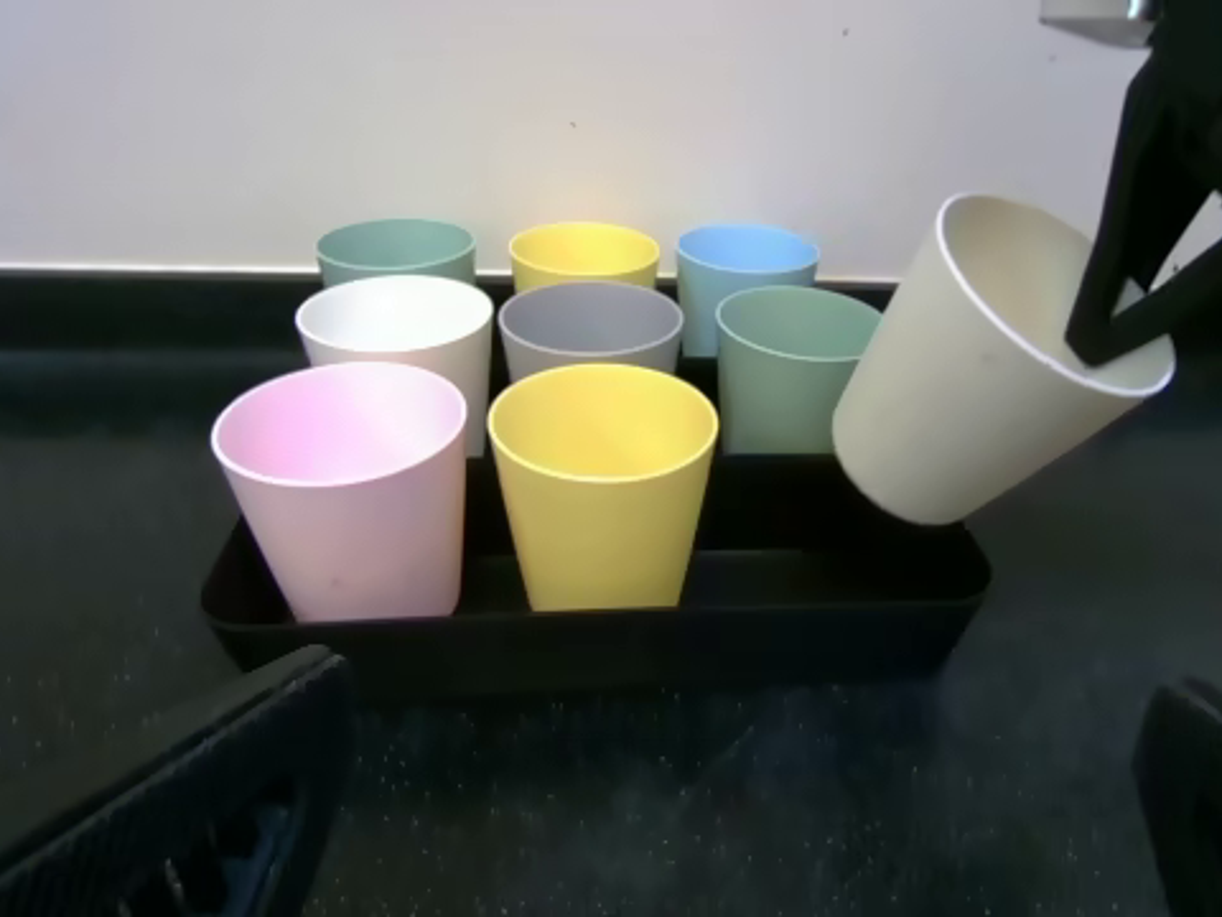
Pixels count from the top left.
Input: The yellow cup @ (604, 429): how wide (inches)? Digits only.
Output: 2.7
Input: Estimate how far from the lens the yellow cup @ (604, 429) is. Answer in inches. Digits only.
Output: 12.9
